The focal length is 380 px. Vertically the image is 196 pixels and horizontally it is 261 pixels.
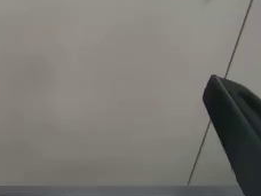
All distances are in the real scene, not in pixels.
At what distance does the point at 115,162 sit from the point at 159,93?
178 millimetres

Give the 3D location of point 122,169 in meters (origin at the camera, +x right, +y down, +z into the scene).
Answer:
(-0.017, 0.139, 0.750)

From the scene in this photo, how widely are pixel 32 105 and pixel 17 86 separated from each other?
48 mm

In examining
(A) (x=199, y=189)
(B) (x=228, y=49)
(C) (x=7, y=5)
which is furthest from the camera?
(A) (x=199, y=189)

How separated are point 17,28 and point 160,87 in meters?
0.251

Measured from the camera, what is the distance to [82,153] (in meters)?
0.700

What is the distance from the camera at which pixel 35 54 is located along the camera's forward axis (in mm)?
541

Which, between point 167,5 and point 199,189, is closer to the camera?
point 167,5

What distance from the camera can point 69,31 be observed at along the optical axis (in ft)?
1.730

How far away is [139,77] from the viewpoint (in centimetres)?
60.8

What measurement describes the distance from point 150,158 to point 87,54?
0.275 meters

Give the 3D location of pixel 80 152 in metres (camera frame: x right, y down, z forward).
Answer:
(-0.093, 0.100, 0.696)

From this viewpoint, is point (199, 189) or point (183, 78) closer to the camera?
point (183, 78)

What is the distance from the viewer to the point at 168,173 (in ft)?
2.572

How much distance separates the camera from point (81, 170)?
0.733m

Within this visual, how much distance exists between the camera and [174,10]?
0.544m

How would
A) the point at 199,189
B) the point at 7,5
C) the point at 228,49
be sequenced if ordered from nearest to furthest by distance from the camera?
the point at 7,5, the point at 228,49, the point at 199,189

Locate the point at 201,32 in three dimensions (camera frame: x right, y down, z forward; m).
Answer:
(0.098, -0.093, 0.578)

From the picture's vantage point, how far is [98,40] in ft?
1.797

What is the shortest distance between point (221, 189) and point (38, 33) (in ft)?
1.912

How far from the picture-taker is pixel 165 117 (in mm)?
677

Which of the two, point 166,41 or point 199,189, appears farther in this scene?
point 199,189

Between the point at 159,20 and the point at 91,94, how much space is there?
0.518ft
